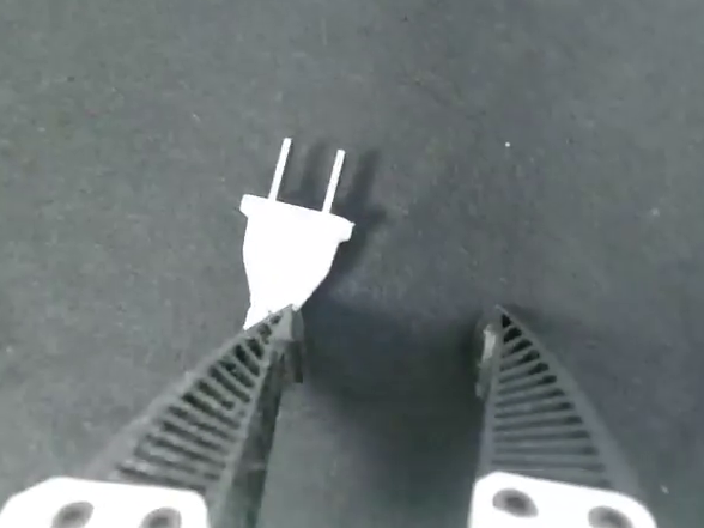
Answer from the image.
camera range to pixel (626, 84): 0.145 m
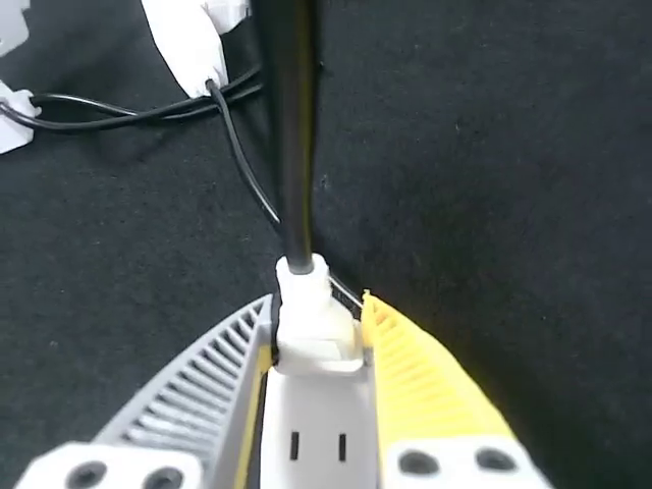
camera range to pixel (556, 257): 0.158 m
